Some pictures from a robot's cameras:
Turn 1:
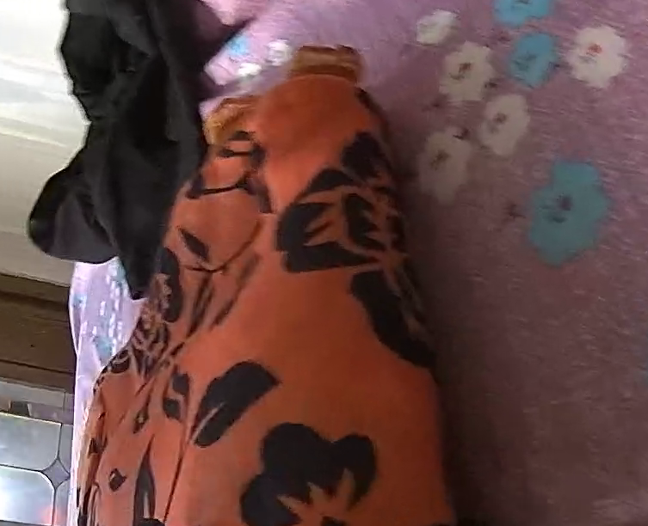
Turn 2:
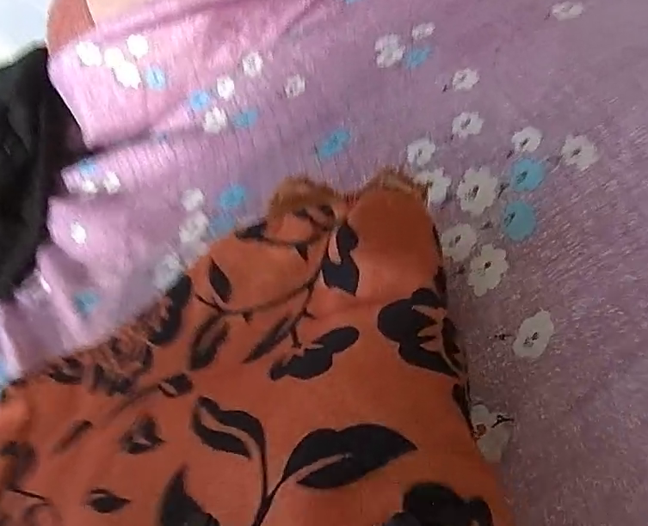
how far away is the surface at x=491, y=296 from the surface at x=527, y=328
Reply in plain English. I get 0.9 in.
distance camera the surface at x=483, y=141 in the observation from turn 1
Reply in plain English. Somewhere near 5.7 in.
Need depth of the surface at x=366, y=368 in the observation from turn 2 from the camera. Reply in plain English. It's 6.3 in away.
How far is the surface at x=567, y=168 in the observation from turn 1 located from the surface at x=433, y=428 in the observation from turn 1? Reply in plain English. ~2.7 in
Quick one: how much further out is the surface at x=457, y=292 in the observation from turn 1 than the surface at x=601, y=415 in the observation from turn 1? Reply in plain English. Depth difference is 1.8 in.
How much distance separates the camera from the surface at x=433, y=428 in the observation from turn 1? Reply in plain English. It's 3.9 in away.
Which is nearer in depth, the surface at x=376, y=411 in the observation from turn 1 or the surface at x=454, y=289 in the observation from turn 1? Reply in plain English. The surface at x=376, y=411 in the observation from turn 1 is nearer.
